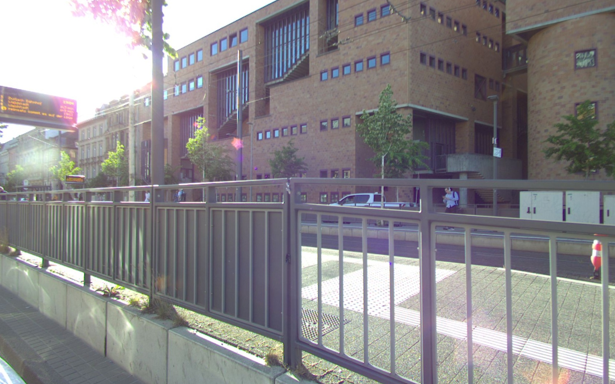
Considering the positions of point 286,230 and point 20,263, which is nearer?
point 20,263

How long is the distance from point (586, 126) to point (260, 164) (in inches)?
1050

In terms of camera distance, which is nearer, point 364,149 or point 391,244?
point 391,244

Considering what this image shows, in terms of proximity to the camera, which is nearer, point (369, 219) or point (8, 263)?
point (8, 263)

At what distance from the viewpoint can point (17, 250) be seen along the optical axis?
5413mm

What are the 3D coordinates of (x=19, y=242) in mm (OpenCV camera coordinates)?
(-4304, 732, 5231)

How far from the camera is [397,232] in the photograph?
12.1 meters

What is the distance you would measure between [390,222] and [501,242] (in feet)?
18.1

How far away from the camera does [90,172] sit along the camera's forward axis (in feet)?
220

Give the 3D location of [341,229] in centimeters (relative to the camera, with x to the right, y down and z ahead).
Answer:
(125, 135, 1343)

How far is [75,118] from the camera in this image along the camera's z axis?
897cm

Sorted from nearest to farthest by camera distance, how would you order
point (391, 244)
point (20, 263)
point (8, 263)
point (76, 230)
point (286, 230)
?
point (76, 230) < point (20, 263) < point (8, 263) < point (391, 244) < point (286, 230)

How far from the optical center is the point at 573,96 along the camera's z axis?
79.5ft

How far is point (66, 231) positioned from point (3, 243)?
9.36ft

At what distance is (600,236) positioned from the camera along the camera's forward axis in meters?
11.1

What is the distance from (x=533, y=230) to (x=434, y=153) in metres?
20.7

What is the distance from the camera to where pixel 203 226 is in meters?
18.6

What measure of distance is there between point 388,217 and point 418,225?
1.30 metres

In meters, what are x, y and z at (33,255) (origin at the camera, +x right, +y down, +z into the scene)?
(-4.21, 0.94, 5.37)

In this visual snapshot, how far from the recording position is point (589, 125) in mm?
19300

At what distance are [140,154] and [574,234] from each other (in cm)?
5535

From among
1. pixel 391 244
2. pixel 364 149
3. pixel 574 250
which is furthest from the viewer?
pixel 364 149

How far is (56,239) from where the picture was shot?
13.6 feet
